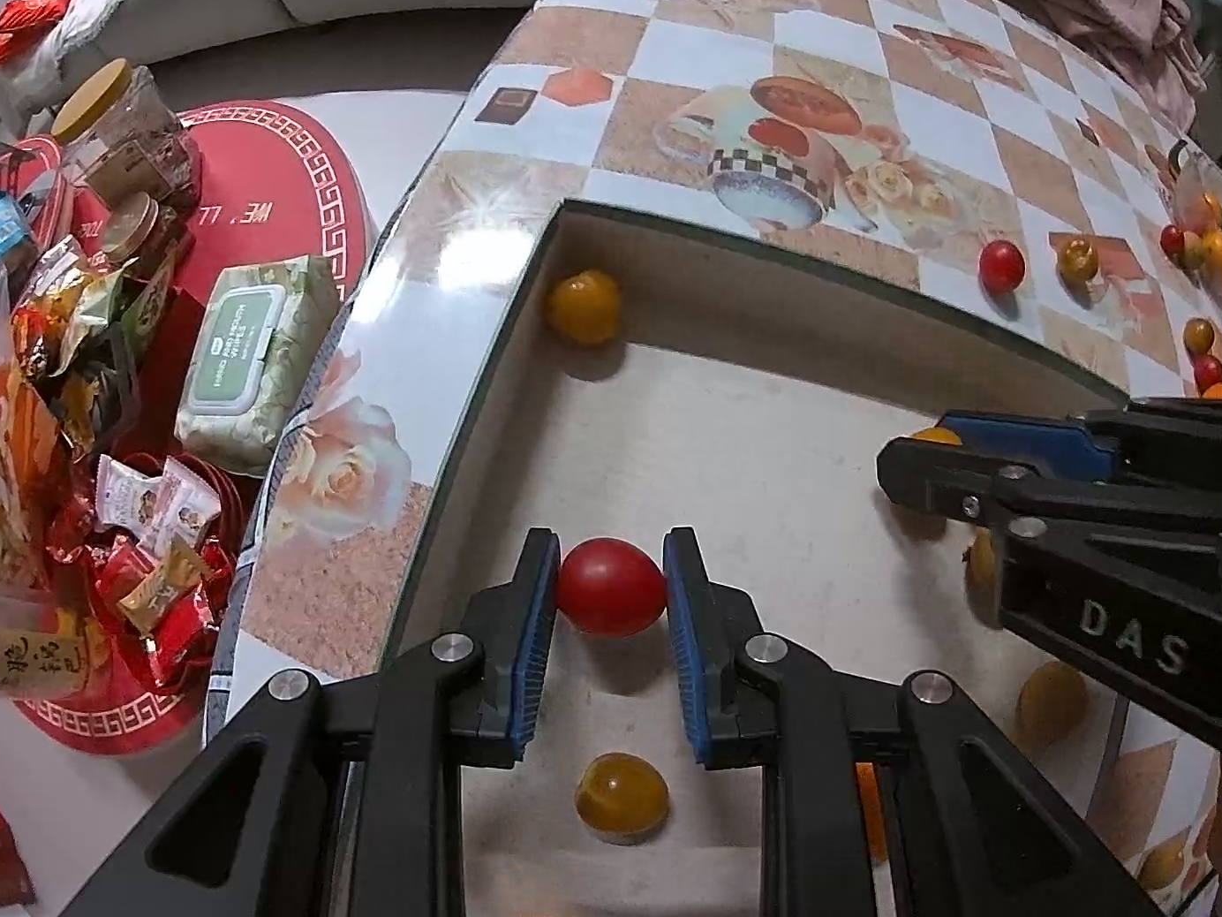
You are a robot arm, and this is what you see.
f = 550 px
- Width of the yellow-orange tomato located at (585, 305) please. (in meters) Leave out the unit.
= 0.021
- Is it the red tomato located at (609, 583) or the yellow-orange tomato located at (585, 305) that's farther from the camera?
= yellow-orange tomato
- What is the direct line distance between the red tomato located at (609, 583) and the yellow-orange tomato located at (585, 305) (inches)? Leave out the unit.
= 3.0
